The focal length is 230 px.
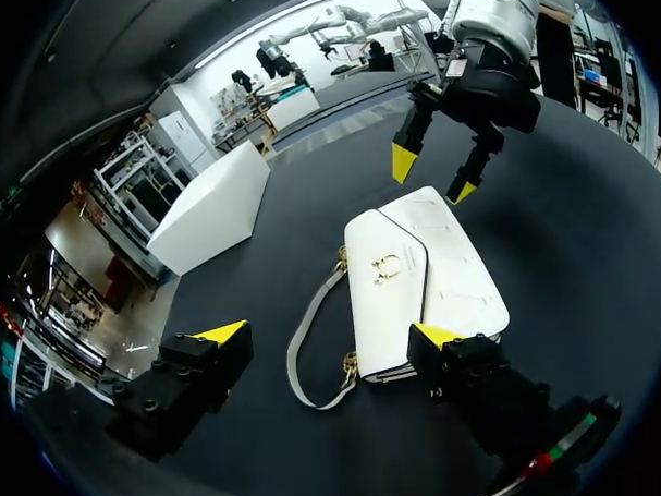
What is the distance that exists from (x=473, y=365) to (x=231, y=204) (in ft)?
1.733

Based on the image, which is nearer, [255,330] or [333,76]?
[255,330]

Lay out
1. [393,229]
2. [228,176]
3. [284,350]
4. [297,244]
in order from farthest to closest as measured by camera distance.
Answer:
[228,176] > [297,244] > [284,350] > [393,229]

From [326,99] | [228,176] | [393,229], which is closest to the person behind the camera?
[393,229]

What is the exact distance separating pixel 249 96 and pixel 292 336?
202.12 inches

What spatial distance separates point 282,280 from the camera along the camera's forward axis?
37.5cm

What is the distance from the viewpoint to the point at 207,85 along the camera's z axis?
138.81 inches

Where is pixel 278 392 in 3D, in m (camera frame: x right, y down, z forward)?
(-0.065, 0.181, 0.242)

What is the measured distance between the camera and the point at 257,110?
419.2 centimetres

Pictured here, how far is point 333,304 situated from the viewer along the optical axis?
29.9 centimetres

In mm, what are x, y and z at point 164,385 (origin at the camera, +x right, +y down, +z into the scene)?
(-51, 43, 48)

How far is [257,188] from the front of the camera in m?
0.649

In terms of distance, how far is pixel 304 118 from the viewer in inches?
49.89

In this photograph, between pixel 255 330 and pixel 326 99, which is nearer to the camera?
pixel 255 330

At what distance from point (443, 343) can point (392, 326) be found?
4.21 inches

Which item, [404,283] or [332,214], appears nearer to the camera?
[404,283]

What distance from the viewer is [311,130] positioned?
110.2 centimetres

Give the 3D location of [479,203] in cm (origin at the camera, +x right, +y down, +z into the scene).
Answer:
(22.5, -6.7, 29.1)

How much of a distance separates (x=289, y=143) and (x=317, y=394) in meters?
1.169

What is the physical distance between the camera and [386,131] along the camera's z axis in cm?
59.7

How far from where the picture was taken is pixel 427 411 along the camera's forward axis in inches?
6.43

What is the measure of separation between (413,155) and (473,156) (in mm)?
97

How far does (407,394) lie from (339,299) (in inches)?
6.02
